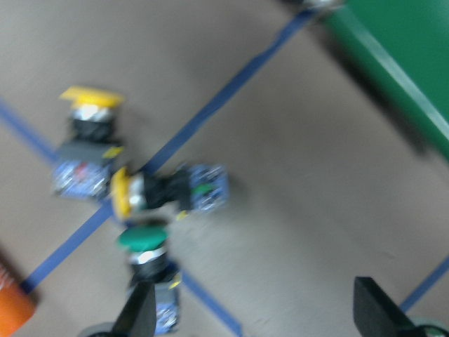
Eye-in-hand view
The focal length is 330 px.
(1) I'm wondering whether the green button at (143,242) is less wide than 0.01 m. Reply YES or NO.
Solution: NO
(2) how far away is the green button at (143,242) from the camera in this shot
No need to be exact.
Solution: I'd say 0.25 m.
